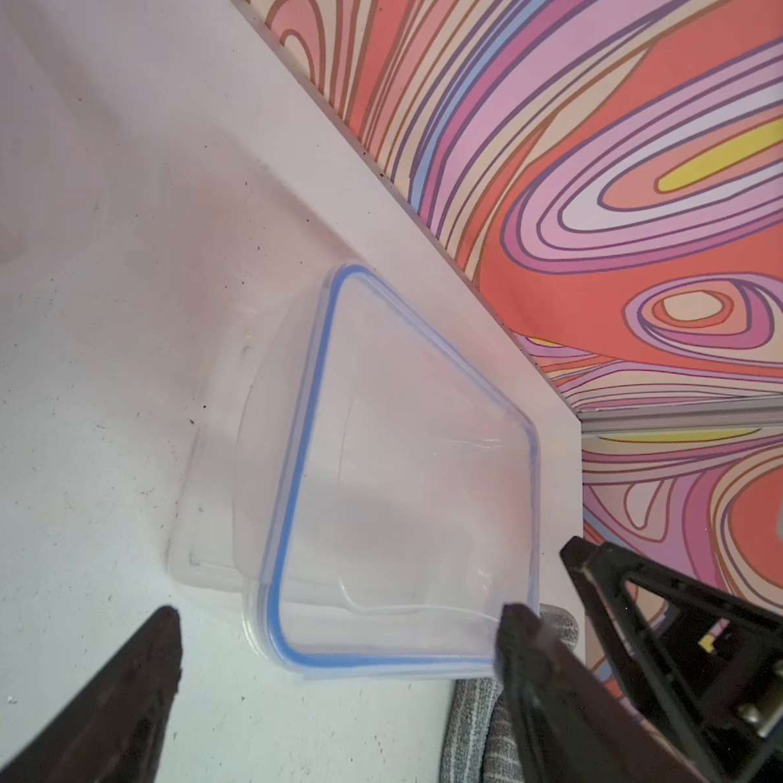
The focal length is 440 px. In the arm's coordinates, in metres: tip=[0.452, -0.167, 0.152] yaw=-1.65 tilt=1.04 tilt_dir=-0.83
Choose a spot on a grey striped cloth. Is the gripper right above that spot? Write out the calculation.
Grey striped cloth: at (477, 752)
Spot straight below the gripper: (97, 565)
Error right in the image ~ 0.288 m
Error up in the image ~ -0.160 m
Image right, in the arm's axes = (cos(yaw), sin(yaw)) = (cos(-1.65), sin(-1.65)) = (-0.079, -0.997)
Image up, in the arm's axes = (-sin(yaw), cos(yaw)) = (0.997, -0.079)
Move = error right * image right + error up * image up = 0.288 * (-0.079, -0.997) + (-0.160) * (0.997, -0.079) = (-0.182, -0.274) m
Goal = tip + move = (0.452, -0.167) + (-0.182, -0.274) = (0.270, -0.441) m
Distance to move = sqrt((-0.182)**2 + (-0.274)**2) = 0.329 m
Lined up (within 0.02 m)? 0.329 >= 0.02, so no
